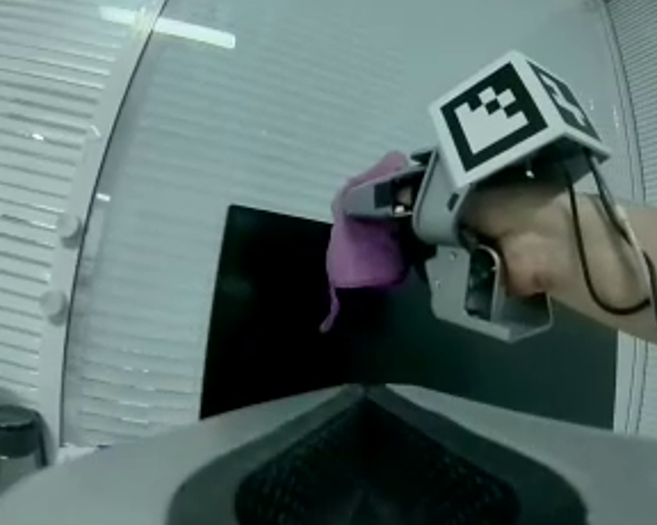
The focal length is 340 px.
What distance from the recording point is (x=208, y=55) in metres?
0.449

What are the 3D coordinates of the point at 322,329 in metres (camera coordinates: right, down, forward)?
(-0.006, 0.062, 0.319)

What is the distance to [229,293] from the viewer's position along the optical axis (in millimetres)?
298

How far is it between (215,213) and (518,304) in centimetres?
37.9

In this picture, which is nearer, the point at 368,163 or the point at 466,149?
the point at 466,149

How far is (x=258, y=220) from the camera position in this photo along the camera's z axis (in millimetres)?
311

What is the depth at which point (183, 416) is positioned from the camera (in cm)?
42.5

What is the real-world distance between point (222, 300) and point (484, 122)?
0.244 m

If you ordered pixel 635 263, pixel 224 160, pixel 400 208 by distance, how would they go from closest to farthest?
pixel 635 263 → pixel 400 208 → pixel 224 160

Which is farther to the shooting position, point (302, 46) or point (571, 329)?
point (302, 46)

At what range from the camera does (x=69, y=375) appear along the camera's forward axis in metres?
0.380

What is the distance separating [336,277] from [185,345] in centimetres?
24.2

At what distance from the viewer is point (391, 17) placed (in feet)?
1.821

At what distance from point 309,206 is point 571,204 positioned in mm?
370

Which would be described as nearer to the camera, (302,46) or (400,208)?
(400,208)

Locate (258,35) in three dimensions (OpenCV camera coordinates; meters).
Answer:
(-0.117, -0.353, 0.474)

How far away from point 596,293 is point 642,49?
1.348m

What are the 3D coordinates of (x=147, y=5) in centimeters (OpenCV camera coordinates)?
(-28.2, -37.2, 41.0)

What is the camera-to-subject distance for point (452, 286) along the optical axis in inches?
8.49

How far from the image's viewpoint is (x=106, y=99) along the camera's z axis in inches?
15.53

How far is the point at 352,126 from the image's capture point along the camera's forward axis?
0.519 m

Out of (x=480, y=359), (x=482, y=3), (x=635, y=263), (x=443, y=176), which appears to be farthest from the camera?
(x=482, y=3)

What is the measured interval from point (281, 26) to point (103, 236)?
16.25 inches
